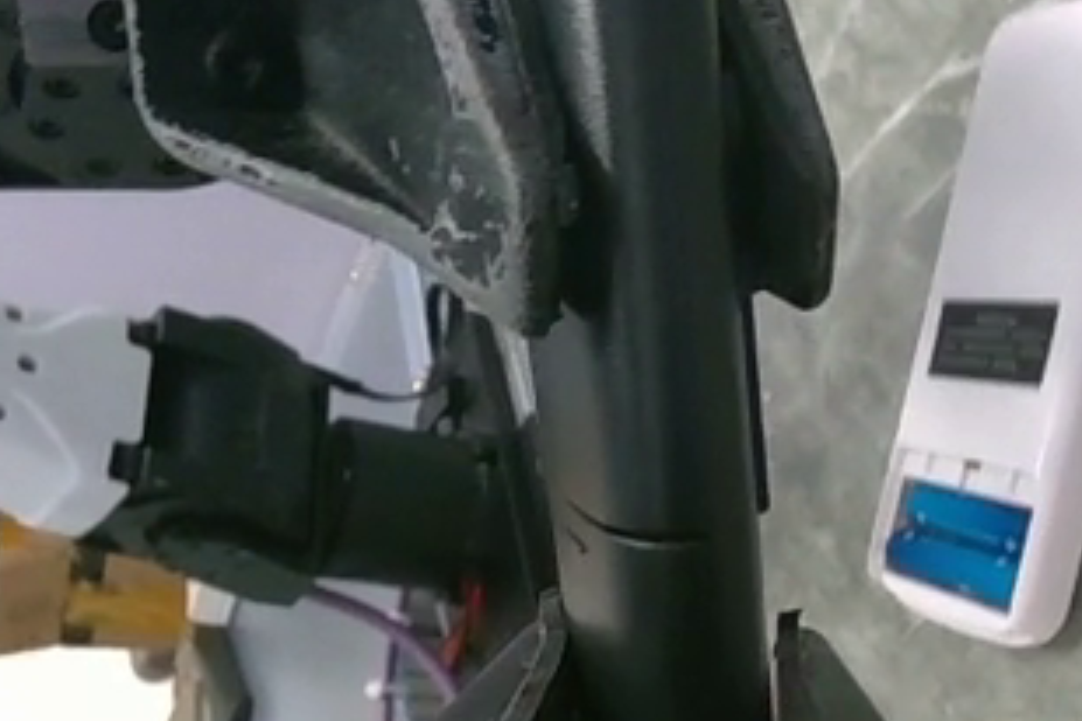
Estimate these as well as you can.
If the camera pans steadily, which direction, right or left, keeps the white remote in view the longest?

Right

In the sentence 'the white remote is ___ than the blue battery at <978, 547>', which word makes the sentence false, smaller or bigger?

Smaller

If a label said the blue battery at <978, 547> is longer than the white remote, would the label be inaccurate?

Yes

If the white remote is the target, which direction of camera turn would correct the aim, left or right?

Right

